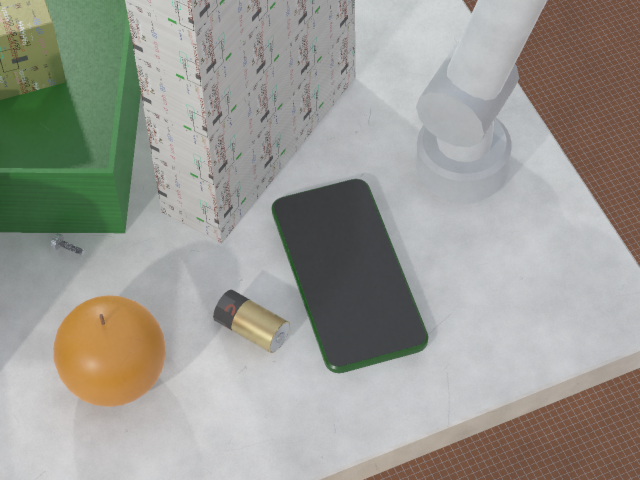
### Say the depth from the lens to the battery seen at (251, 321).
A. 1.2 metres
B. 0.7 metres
A

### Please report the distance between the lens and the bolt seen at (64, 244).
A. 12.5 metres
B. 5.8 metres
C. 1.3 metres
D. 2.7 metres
C

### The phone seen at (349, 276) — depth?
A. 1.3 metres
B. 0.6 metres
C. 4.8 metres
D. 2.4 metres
A

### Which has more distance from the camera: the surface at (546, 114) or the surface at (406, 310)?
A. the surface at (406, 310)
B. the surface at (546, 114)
B

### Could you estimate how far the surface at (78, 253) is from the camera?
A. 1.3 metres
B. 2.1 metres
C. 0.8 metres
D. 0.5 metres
A

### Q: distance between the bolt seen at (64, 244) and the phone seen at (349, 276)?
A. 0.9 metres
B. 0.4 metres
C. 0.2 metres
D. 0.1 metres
C

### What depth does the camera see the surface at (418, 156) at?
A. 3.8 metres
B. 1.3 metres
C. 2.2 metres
B

